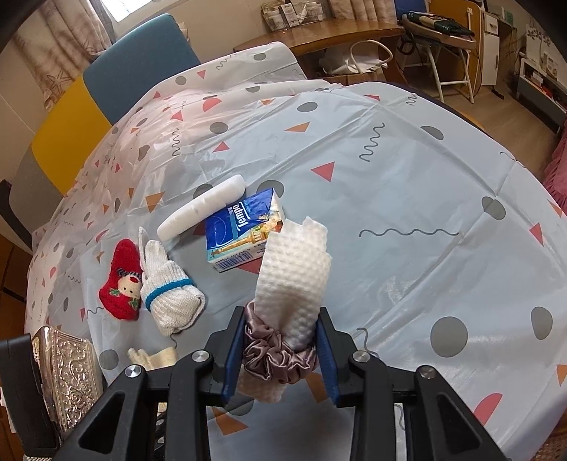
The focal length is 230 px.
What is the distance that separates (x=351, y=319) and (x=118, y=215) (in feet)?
1.37

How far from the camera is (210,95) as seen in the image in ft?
1.31

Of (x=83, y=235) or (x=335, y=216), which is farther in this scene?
(x=83, y=235)

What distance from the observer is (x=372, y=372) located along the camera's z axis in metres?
0.06

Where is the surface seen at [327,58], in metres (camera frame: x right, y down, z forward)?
(0.156, -0.609, 0.623)

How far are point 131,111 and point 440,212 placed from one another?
2.442ft

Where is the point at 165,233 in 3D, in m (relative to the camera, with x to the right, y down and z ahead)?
(-0.119, 0.001, 0.208)

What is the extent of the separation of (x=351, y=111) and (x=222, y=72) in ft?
1.28

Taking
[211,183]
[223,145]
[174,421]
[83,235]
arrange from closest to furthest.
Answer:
[174,421] < [211,183] < [223,145] < [83,235]

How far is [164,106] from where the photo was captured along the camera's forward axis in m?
0.41

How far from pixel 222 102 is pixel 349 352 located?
1.408 feet

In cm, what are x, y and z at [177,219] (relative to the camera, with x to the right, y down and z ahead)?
(-10.4, -1.2, 20.7)

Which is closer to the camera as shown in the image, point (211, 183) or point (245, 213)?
point (245, 213)

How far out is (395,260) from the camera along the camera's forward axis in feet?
0.54

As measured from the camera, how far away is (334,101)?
0.30 meters

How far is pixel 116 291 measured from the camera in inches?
8.13

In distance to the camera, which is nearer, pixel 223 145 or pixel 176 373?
pixel 176 373

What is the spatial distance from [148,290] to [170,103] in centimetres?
44.1

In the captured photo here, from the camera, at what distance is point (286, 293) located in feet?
0.31

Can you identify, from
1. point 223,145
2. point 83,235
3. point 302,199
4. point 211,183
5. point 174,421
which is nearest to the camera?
point 174,421

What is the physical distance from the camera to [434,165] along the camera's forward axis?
0.638 ft

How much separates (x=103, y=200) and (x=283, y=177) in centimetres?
46.5

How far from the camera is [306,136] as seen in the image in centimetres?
27.0
